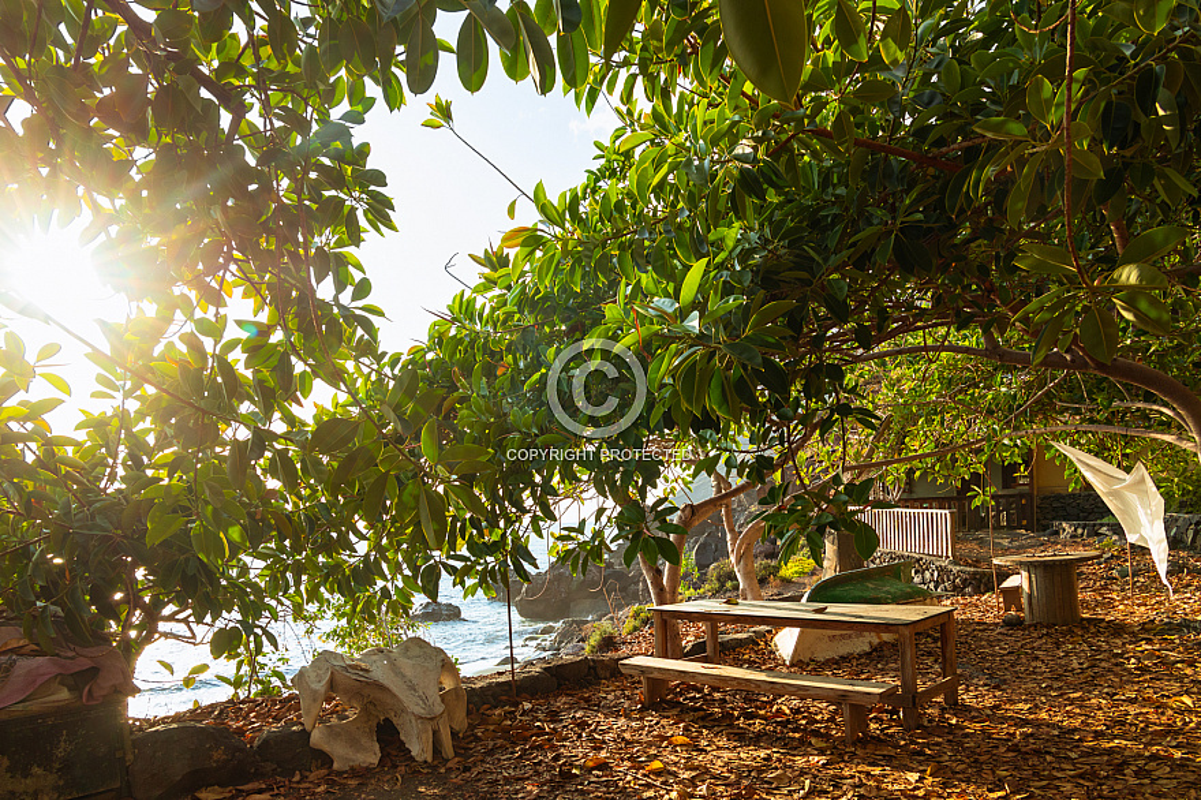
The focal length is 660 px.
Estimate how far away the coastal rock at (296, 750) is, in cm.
323.2
